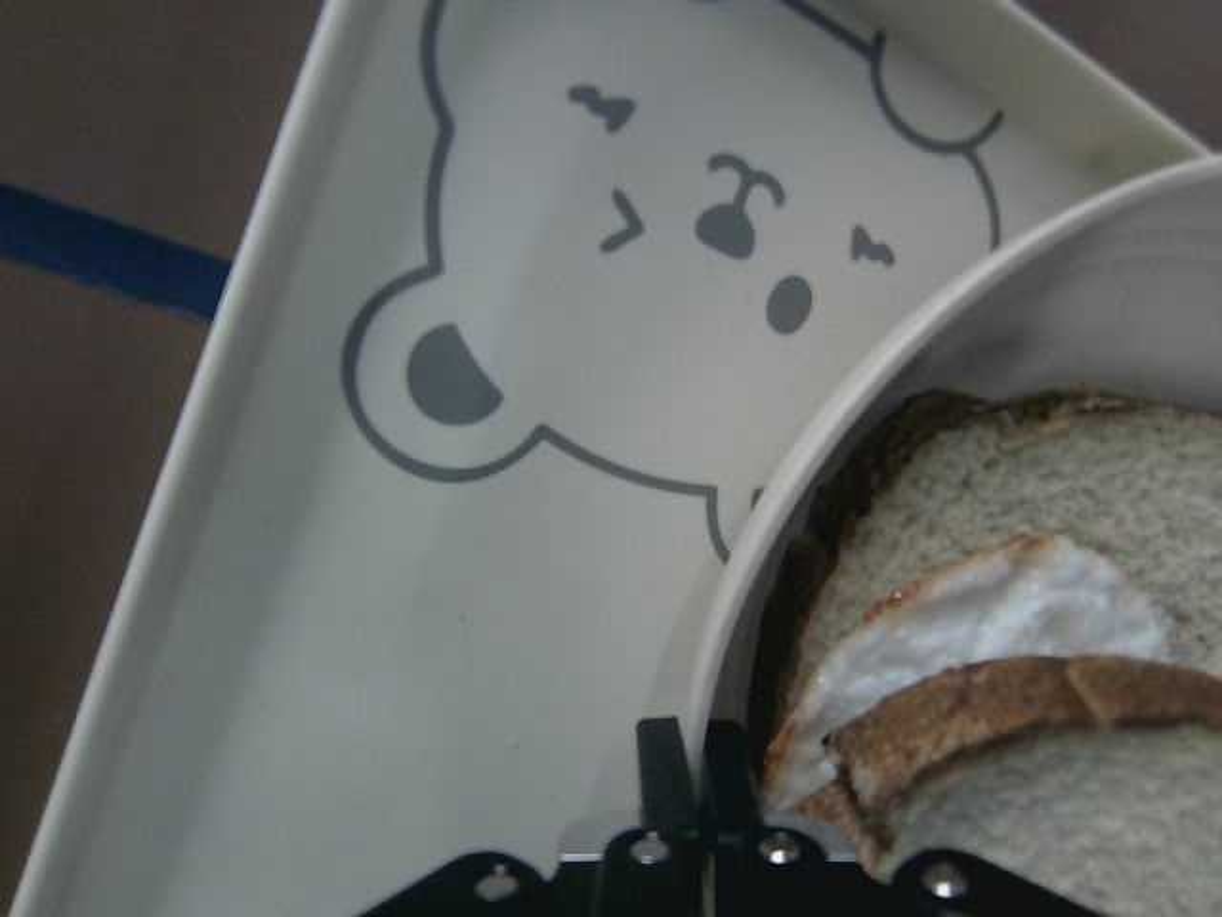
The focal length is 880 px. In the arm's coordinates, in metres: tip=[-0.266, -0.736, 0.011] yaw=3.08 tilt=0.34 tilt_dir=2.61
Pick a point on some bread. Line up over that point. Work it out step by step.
Bread: pixel (1058, 768)
Going straight down, the gripper lands at: (639, 708)
Error right in the picture ≈ 0.066 m
Error up in the picture ≈ 0.000 m
Picture right, in the arm's axes = (cos(yaw), sin(yaw)) = (cos(3.08), sin(3.08)) = (-0.998, 0.062)
Picture up, in the arm's axes = (-sin(yaw), cos(yaw)) = (-0.062, -0.998)
Move = error right * picture right + error up * picture up = 0.066 * (-0.998, 0.062) + 0.000 * (-0.062, -0.998) = (-0.066, 0.004) m
New position = tip + move = (-0.266, -0.736) + (-0.066, 0.004) = (-0.332, -0.732) m
Length of the move = sqrt((-0.066)^2 + 0.004^2) = 0.066 m
Already lined up (within 0.02 m)? 0.066 >= 0.02, so no
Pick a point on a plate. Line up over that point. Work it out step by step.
Plate: pixel (569, 253)
Going straight down, the gripper lands at: (639, 708)
Error right in the picture ≈ -0.011 m
Error up in the picture ≈ 0.093 m
Picture right, in the arm's axes = (cos(yaw), sin(yaw)) = (cos(3.08), sin(3.08)) = (-0.998, 0.062)
Picture up, in the arm's axes = (-sin(yaw), cos(yaw)) = (-0.062, -0.998)
Move = error right * picture right + error up * picture up = -0.011 * (-0.998, 0.062) + 0.093 * (-0.062, -0.998) = (0.005, -0.093) m
New position = tip + move = (-0.266, -0.736) + (0.005, -0.093) = (-0.261, -0.829) m
Length of the move = sqrt(0.005^2 + (-0.093)^2) = 0.093 m
Already lined up (within 0.02 m)? 0.093 >= 0.02, so no
